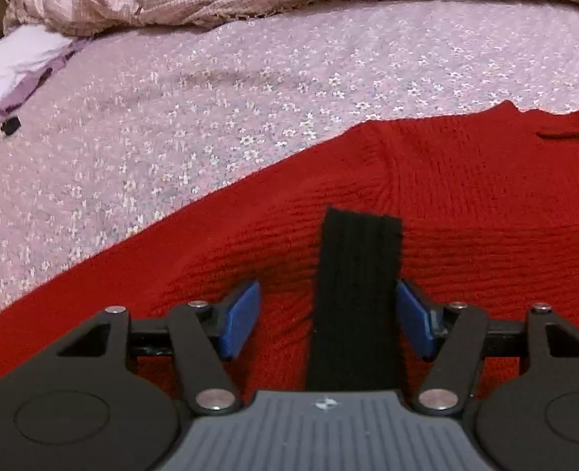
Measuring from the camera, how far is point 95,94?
41.6 centimetres

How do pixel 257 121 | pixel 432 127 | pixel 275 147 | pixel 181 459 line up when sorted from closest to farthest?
pixel 181 459
pixel 432 127
pixel 275 147
pixel 257 121

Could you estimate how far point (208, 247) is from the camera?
16.9 centimetres

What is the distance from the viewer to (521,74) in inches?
11.26

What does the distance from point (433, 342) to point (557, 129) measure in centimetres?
22.4

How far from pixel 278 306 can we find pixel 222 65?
1.083 feet

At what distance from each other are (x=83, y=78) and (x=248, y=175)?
42.6 cm

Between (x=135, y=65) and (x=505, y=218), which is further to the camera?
(x=135, y=65)

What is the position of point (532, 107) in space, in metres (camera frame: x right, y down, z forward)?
(0.200, -0.103, 0.251)

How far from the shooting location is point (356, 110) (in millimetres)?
283

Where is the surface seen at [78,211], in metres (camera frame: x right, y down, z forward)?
(-0.164, -0.014, 0.259)

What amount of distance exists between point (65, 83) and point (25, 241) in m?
0.364

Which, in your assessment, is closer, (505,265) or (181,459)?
(181,459)

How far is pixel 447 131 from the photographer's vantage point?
230 millimetres

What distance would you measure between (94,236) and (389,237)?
0.643ft

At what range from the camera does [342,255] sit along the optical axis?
0.161 metres

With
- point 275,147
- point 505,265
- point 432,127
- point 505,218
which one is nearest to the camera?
point 505,265

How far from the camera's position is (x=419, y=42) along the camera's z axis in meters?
0.356

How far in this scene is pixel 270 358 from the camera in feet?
0.489

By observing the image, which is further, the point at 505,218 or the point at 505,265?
the point at 505,218

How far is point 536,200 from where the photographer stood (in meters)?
0.180

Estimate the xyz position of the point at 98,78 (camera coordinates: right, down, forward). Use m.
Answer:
(-0.283, -0.216, 0.459)

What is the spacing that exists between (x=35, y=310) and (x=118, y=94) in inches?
11.73
